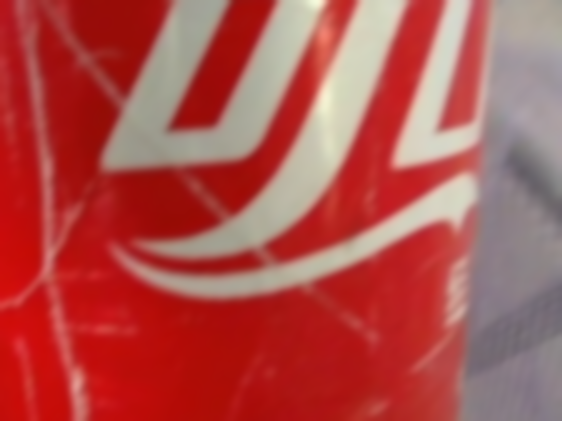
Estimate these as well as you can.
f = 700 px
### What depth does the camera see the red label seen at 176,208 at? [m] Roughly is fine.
0.05 m

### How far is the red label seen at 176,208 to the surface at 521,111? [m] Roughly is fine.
0.52 m

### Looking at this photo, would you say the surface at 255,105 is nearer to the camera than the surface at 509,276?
yep

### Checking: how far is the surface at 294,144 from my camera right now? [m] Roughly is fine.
0.05 m

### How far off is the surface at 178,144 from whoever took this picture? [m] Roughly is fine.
0.05 m

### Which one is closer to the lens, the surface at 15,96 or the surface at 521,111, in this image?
the surface at 15,96

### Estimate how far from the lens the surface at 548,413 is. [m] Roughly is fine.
0.44 m

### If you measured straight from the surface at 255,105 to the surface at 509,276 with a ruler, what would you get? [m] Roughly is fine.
0.45 m

